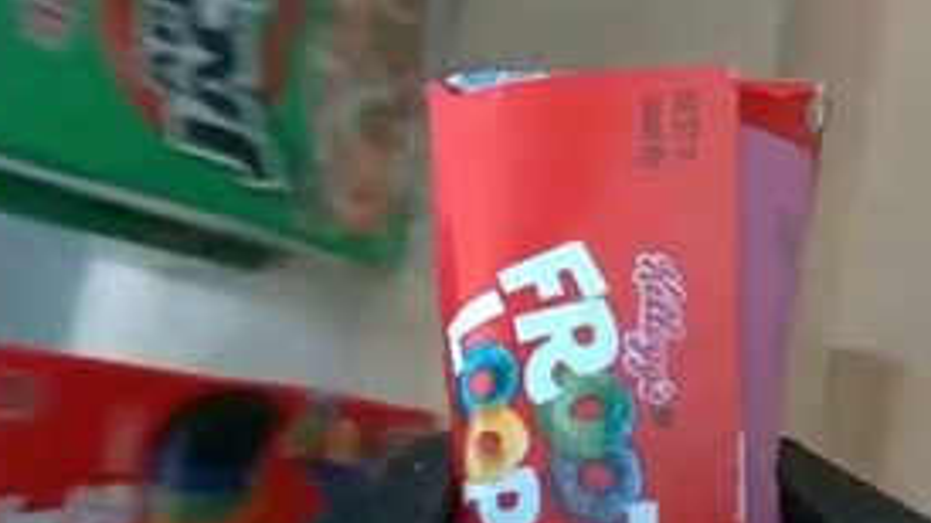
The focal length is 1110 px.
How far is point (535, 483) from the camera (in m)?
0.085
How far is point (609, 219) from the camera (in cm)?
8.7
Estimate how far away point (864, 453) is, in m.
0.343
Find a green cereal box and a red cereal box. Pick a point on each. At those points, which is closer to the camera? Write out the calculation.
Green cereal box: pixel (130, 25), depth ≈ 19.1 cm
Red cereal box: pixel (582, 181), depth ≈ 8.9 cm
Comparison: 8.9 < 19.1
Closer: red cereal box
